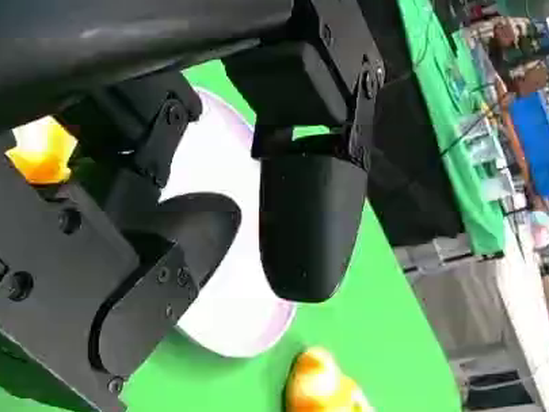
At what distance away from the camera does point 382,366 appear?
594 millimetres

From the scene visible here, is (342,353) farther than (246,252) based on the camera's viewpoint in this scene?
Yes

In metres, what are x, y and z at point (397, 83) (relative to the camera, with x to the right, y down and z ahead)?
(0.236, -0.236, 0.999)

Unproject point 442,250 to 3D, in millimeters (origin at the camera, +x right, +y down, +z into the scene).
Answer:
(362, 95, 1141)

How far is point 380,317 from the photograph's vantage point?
628 mm

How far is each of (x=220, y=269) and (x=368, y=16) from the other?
721mm

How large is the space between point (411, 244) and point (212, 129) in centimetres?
82.2

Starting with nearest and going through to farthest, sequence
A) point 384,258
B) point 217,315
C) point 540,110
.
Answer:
point 217,315, point 384,258, point 540,110

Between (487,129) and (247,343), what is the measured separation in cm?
83.9

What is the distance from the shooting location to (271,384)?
412mm

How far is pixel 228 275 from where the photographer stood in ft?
1.311

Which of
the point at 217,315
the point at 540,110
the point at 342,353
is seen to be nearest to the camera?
the point at 217,315

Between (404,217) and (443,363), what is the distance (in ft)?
1.350

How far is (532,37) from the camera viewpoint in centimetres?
512.1

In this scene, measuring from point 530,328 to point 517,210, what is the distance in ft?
1.000

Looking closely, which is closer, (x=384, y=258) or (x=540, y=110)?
(x=384, y=258)

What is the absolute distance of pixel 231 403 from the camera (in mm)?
366

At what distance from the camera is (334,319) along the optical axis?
1.733ft

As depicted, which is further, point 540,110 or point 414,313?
point 540,110

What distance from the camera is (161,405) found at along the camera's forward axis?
0.317 m

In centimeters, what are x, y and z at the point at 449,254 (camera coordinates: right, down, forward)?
(37.7, 10.4, 114.1)

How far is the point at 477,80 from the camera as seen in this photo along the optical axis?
146.3 centimetres

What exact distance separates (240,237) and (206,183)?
54 millimetres
